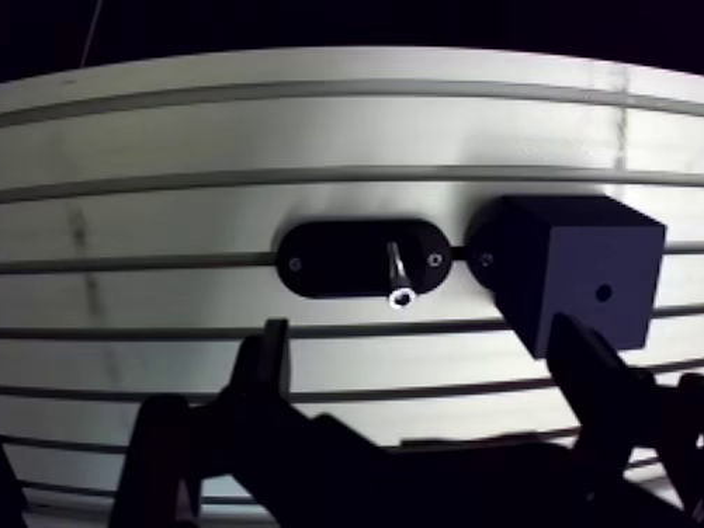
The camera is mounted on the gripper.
The image puts pixel (290, 289) at a depth of 314 millimetres.
Taking the dark blue block at (576, 267) as the reference, the black oval holder at (325, 263) is farther away by 49 millimetres.
From the camera's viewpoint, the closer of pixel (568, 221) and the slotted aluminium table at (156, 211) is pixel (568, 221).
The slotted aluminium table at (156, 211) and the black oval holder at (325, 263) are 106 millimetres apart.
